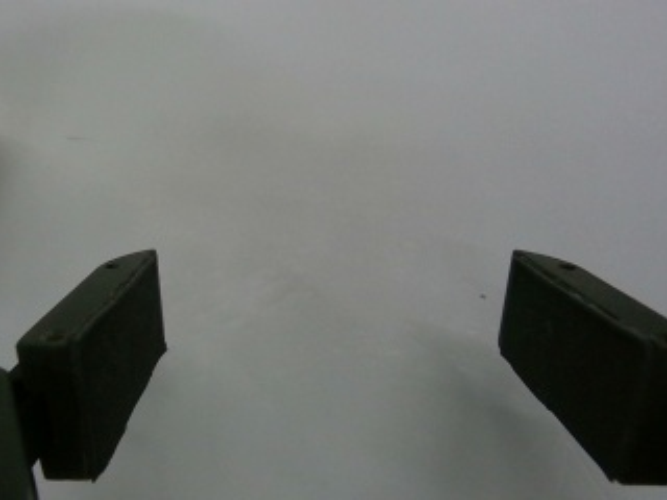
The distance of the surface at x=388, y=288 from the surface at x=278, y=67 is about 0.103 m.
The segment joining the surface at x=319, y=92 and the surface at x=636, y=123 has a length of 0.114 m.
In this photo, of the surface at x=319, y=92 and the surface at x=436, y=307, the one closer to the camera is the surface at x=436, y=307.
